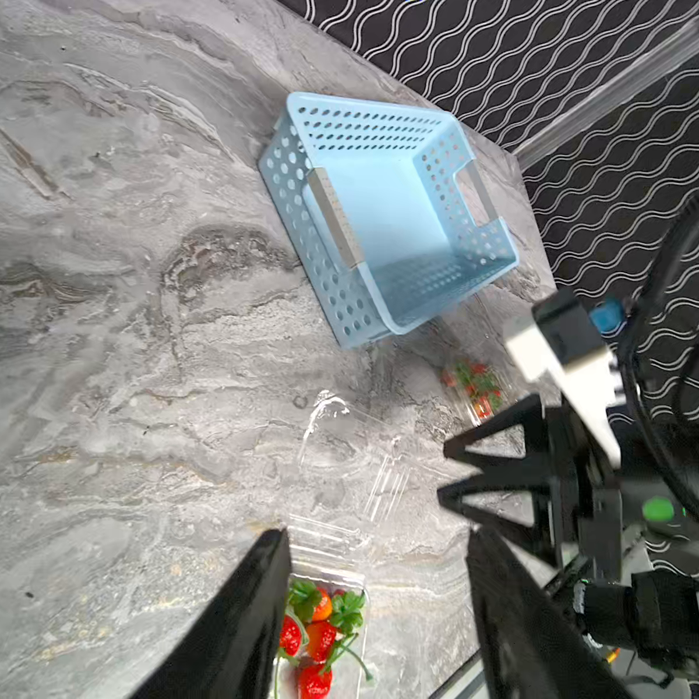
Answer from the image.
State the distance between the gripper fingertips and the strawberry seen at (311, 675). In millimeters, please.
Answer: 245 mm.
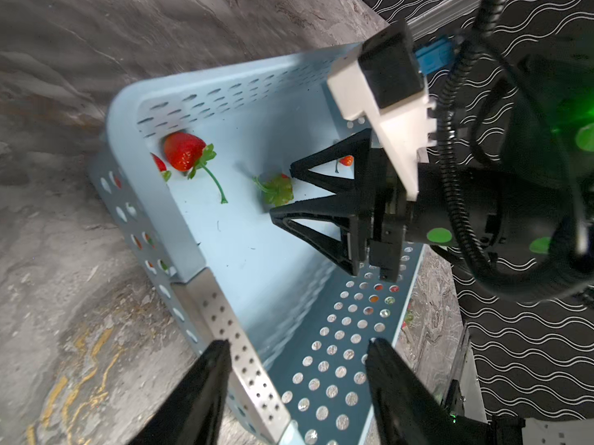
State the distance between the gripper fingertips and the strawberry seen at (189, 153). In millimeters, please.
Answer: 140 mm.
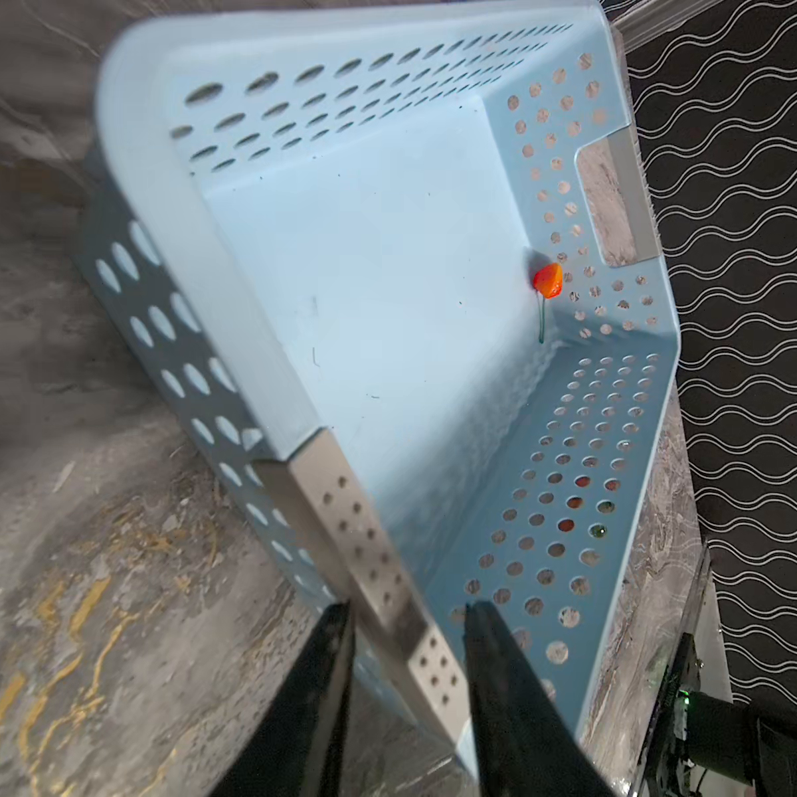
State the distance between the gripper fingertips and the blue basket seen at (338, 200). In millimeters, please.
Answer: 162 mm.
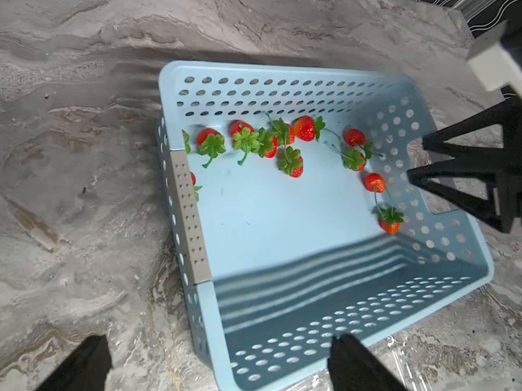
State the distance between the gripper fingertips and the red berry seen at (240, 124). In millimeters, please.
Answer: 246 mm.
